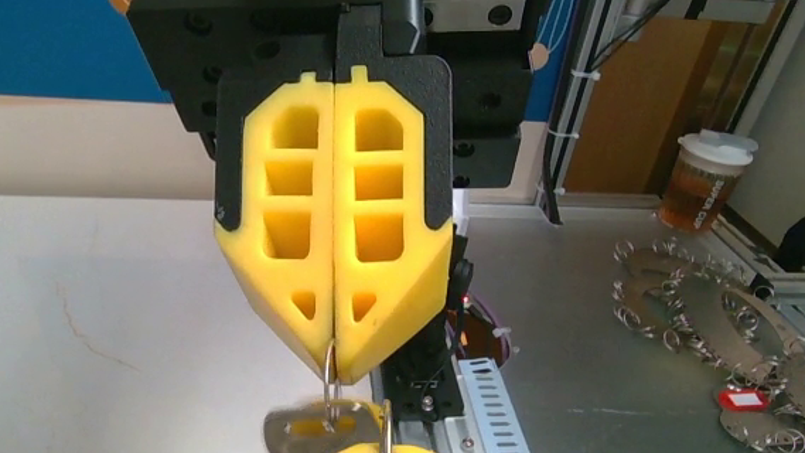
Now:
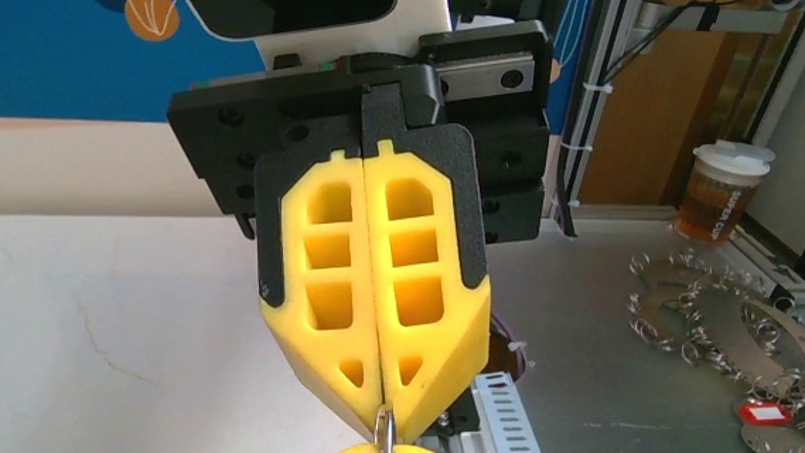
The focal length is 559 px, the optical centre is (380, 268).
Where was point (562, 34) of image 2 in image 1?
[551, 19]
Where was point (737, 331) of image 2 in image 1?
[718, 319]
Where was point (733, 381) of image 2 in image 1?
[713, 368]
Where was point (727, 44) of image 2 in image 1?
[713, 34]
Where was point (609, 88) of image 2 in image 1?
[596, 75]
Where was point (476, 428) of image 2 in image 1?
[460, 413]
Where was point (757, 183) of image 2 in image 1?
[740, 173]
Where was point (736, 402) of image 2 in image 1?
[716, 389]
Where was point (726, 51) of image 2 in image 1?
[712, 42]
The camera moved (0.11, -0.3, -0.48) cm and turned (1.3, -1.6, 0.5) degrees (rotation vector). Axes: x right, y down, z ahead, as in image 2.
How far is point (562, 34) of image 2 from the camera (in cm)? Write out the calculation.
Match in image 1: (551, 19)
Lens distortion: small
With the camera's turn undone = (551, 19) rotated by (-1.3, 1.6, -0.5) degrees = (564, 30)
Shift in y = 30 - 34 = -4 px, too small to triangulate
Estimated depth ≈ 71.2 cm
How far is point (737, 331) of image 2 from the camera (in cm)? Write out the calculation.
Match in image 1: (718, 319)
Lens distortion: small
With the camera's turn undone = (718, 319) rotated by (-1.3, 1.6, -0.5) degrees = (741, 330)
Shift in x = 741 - 737 = 4 px, too small to triangulate
Estimated depth ≈ 62.4 cm
